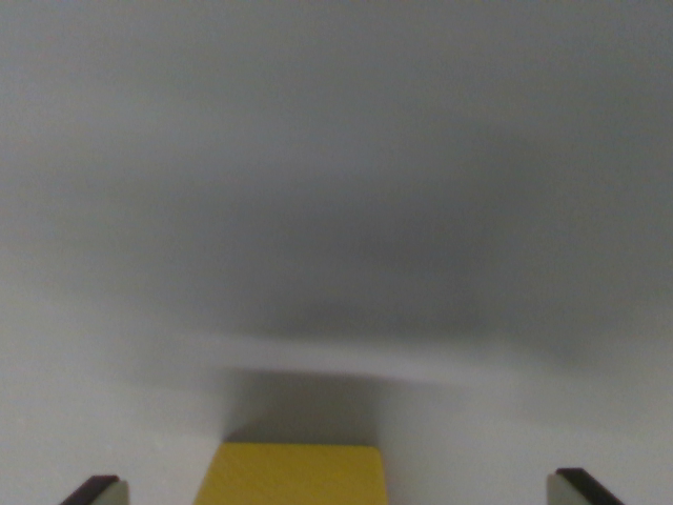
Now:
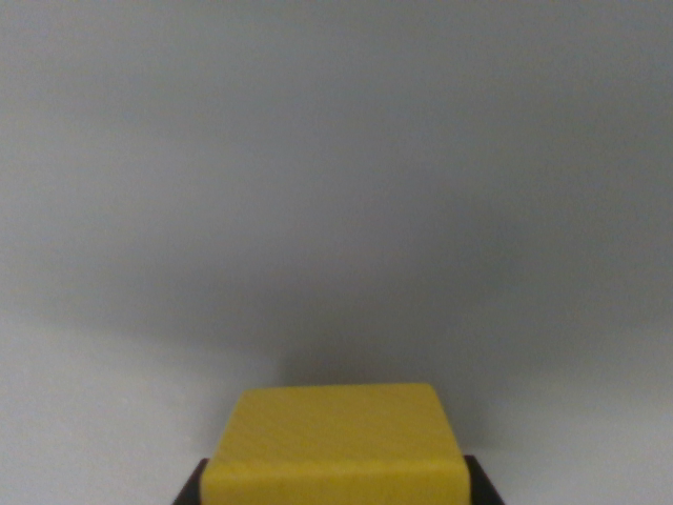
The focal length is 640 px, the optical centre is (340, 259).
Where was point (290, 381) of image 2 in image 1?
[259, 433]
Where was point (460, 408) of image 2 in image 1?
[412, 456]
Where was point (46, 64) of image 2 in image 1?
[38, 154]
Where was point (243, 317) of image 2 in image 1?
[216, 376]
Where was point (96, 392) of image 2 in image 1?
[84, 445]
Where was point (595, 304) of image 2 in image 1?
[532, 362]
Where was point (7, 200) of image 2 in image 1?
[4, 274]
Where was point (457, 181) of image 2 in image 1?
[407, 254]
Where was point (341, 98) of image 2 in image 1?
[302, 181]
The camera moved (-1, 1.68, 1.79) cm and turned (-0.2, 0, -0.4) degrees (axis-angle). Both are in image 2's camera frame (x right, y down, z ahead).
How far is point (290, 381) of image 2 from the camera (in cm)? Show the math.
Match in image 1: (259, 433)
Lens distortion: small
With the camera's turn undone = (259, 433) rotated by (0.2, 0, 0.4) degrees = (258, 430)
Parallax in y = 430 − 381 = 49 px
Pixels from centre = 430 − 259 = 171 px
Depth = (focal length × move down − pixels from centre × move ahead) ÷ parallax = (640 × 1.68 − 171 × 1.79) ÷ 49 = (1075.2 − 306.09) ÷ 49 = 769.11 ÷ 49 = 15.7 cm
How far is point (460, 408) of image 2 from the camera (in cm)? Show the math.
Match in image 1: (412, 456)
Lens distortion: small
With the camera's turn undone = (412, 456) rotated by (0.2, 0, 0.4) degrees = (411, 454)
Parallax in x = 411 − 460 = -49 px
Pixels from centre = 411 − 340 = 71 px
Depth = (focal length × move right − pixels from centre × move ahead) ÷ parallax = (640 × (-1) − 71 × 1.79) ÷ (-49) = (-640 − 127.09) ÷ (-49) = -767.09 ÷ (-49) = 15.7 cm
